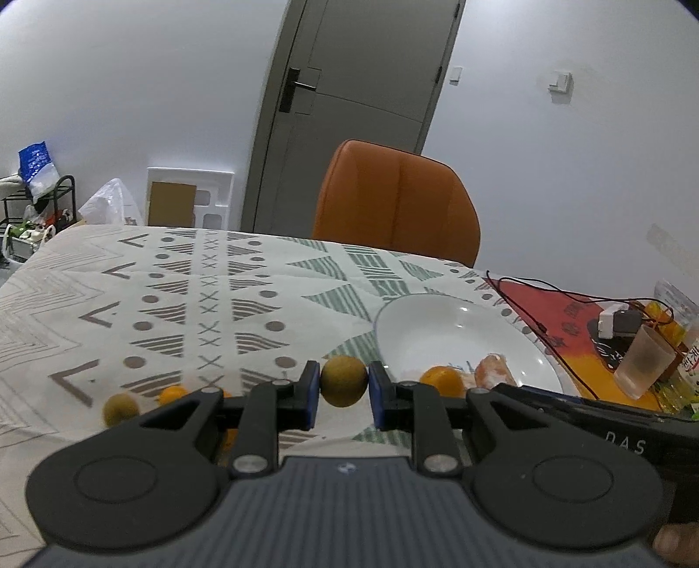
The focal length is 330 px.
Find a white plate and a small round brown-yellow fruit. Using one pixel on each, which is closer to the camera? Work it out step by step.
White plate: at (420, 332), depth: about 33.8 cm
Small round brown-yellow fruit: at (343, 377), depth: about 13.1 cm
Comparison: 13.1 < 33.8
Closer to the camera: small round brown-yellow fruit
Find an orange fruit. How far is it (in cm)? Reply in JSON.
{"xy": [445, 379], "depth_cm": 24.2}
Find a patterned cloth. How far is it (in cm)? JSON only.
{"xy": [136, 310], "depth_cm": 26.3}
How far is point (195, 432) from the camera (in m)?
0.068
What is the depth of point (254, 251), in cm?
42.3
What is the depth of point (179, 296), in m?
0.301
